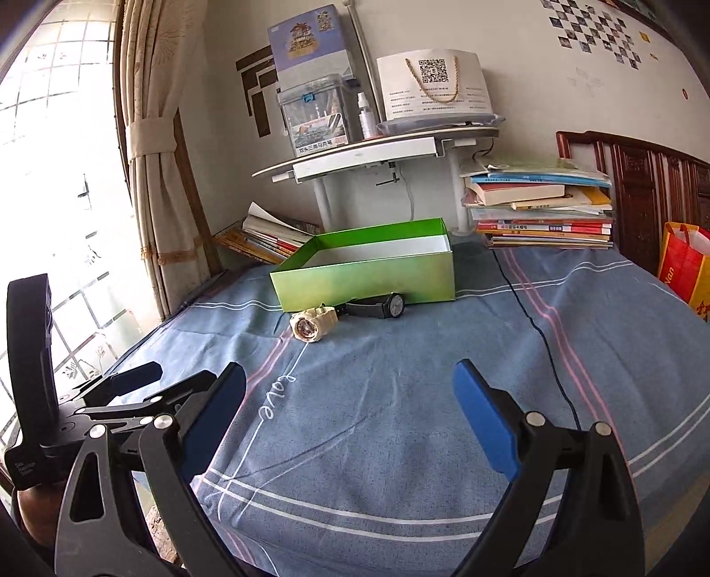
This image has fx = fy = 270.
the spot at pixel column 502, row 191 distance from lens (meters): 0.397
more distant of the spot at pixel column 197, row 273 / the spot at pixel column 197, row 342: spot at pixel column 197, row 273
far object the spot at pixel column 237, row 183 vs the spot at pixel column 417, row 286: spot at pixel column 237, row 183
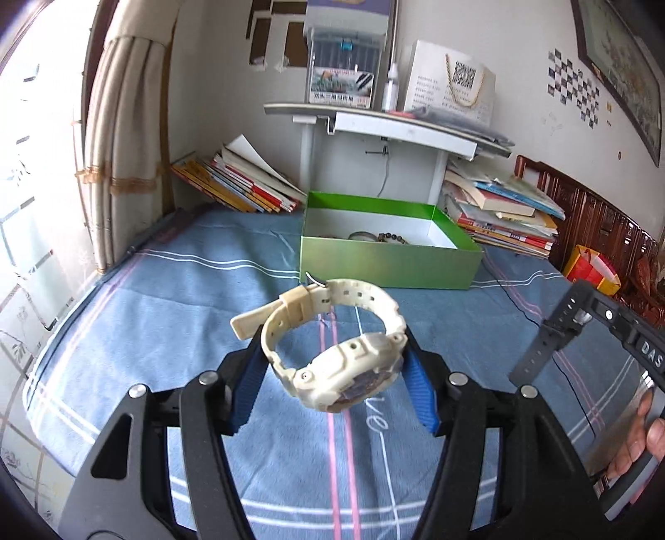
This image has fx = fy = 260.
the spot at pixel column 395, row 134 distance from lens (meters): 0.350
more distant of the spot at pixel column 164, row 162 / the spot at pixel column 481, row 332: spot at pixel column 164, row 162
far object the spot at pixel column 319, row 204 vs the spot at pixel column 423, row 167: spot at pixel column 423, row 167
